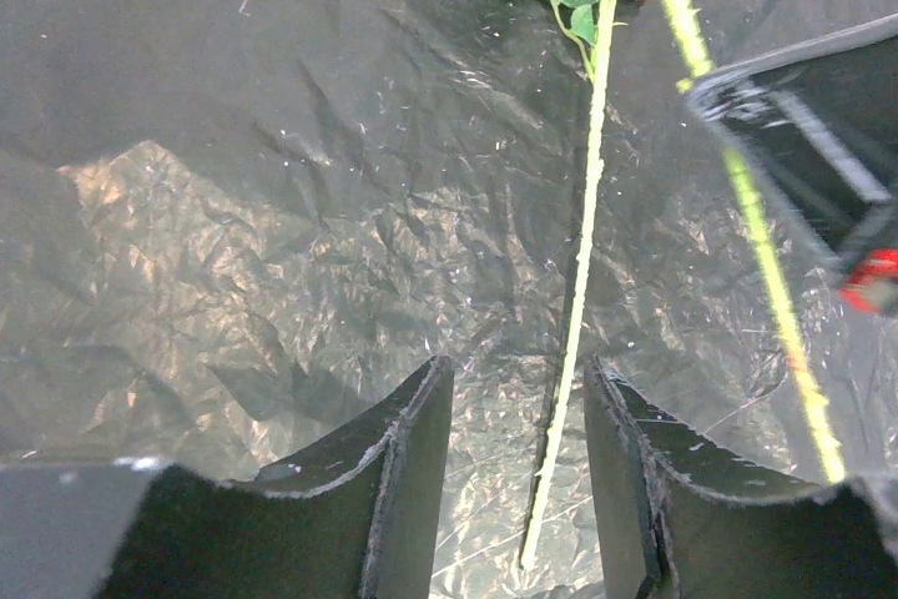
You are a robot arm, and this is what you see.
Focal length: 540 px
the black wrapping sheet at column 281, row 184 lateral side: left
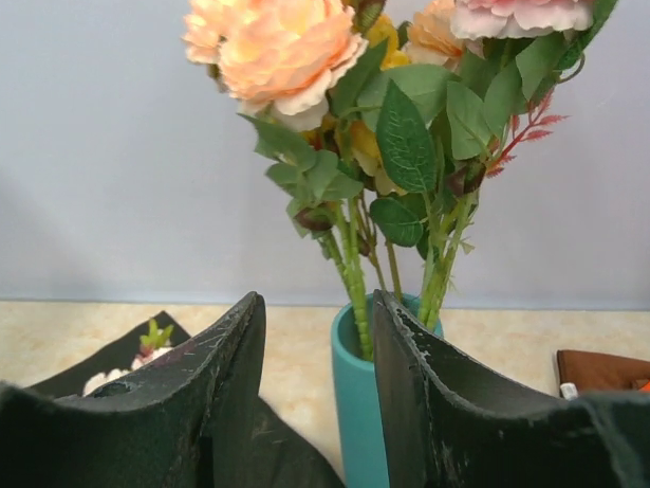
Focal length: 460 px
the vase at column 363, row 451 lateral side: right
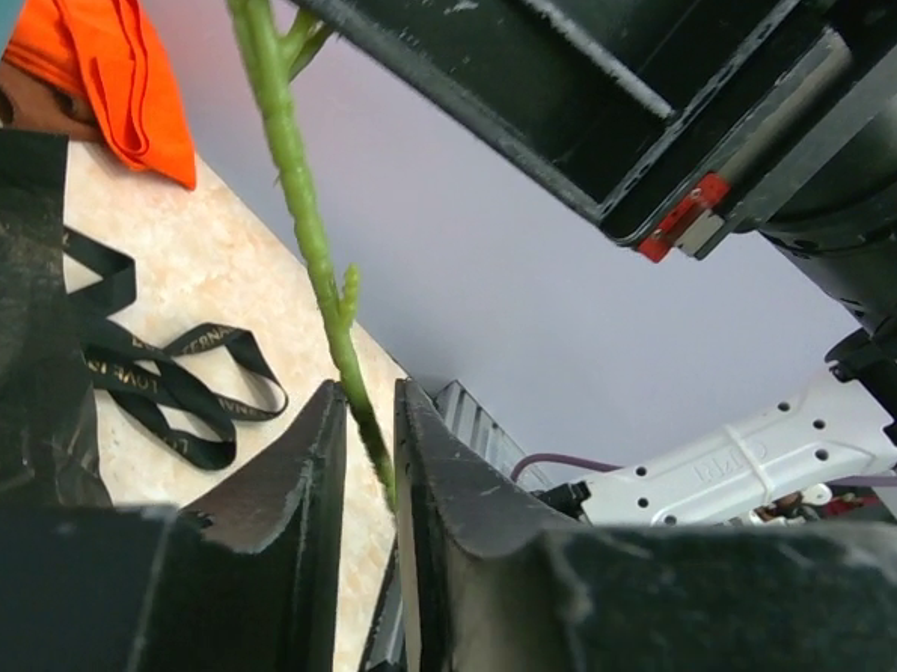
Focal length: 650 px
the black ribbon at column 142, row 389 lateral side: left
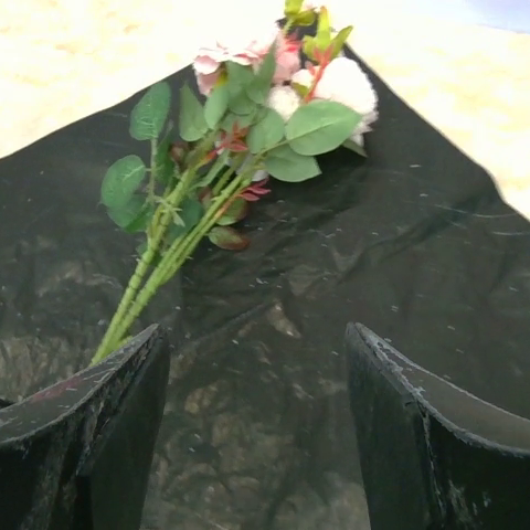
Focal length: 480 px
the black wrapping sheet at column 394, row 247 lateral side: right
